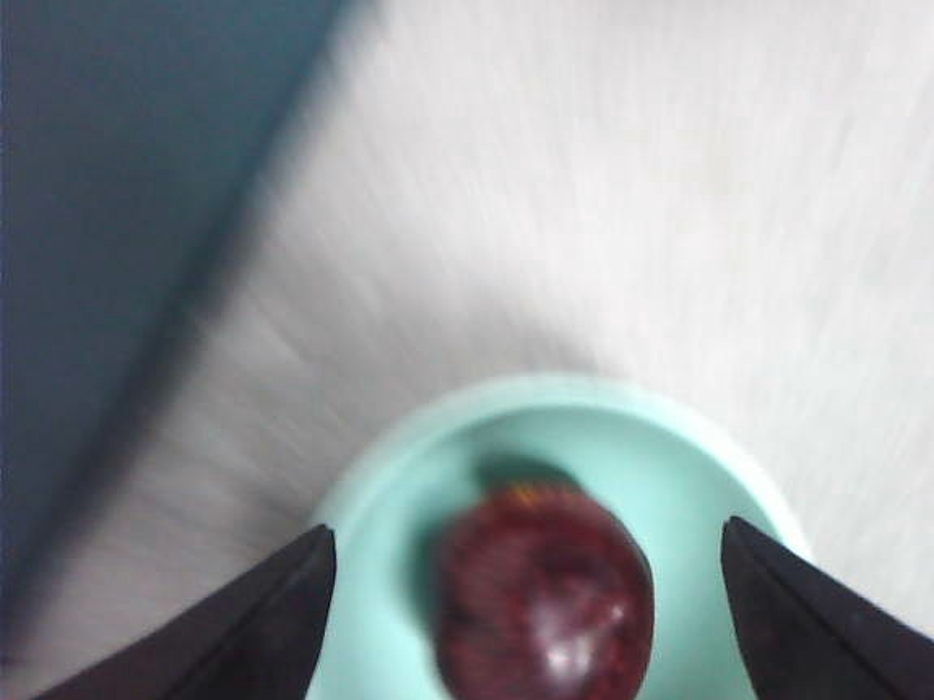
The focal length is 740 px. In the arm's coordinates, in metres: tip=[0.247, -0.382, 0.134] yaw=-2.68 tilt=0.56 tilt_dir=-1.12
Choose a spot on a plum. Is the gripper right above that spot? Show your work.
Plum: pixel (544, 613)
Where the gripper would land: (535, 534)
Error right in the image: about 0.002 m
Error up in the image: about -0.017 m
Image right, in the arm's axes = (cos(yaw), sin(yaw)) = (cos(-2.68), sin(-2.68)) = (-0.895, -0.445)
Image up, in the arm's axes = (-sin(yaw), cos(yaw)) = (0.445, -0.895)
Move = error right * image right + error up * image up = 0.002 * (-0.895, -0.445) + (-0.017) * (0.445, -0.895) = (-0.009, 0.014) m
New position = tip + move = (0.247, -0.382) + (-0.009, 0.014) = (0.238, -0.368) m
Distance to move = sqrt((-0.009)^2 + 0.014^2) = 0.017 m
Lined up (within 0.02 m)? 0.017 < 0.02, so yes
